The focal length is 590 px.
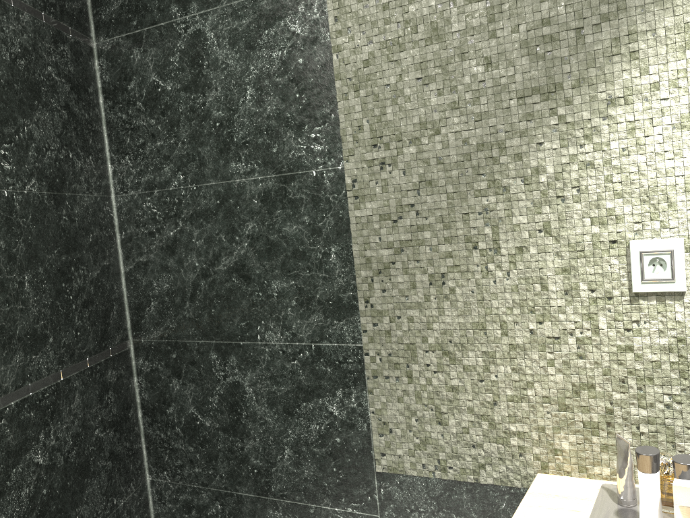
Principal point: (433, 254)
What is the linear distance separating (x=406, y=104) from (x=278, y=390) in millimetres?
1037

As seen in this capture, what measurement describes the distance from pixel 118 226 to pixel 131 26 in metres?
0.73

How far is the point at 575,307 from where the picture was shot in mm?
1531

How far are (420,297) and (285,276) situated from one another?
1.61ft

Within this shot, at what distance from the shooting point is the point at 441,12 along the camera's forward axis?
160 cm

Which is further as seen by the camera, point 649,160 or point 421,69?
point 421,69

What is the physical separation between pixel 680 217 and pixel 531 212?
0.36m

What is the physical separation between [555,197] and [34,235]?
152 centimetres

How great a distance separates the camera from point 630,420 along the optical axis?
150 cm

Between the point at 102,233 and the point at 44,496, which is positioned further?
the point at 102,233

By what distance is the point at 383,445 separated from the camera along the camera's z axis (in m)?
1.82

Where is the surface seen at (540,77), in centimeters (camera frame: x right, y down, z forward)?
(27, -45, 151)

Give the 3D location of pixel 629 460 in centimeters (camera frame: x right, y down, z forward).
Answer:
(46, 48, 138)

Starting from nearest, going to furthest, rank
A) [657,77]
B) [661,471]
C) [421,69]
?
[657,77]
[421,69]
[661,471]

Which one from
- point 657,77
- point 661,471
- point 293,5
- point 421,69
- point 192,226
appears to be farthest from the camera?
point 661,471

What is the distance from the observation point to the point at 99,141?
2159mm

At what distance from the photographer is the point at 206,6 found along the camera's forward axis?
1.94 m

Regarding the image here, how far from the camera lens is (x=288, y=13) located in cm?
181

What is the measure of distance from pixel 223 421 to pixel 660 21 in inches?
73.3

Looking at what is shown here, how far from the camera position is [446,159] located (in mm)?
1640

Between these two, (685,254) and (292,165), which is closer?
(685,254)

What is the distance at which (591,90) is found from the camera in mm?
1460

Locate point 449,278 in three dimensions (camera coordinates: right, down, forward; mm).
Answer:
(47, 67, 1671)
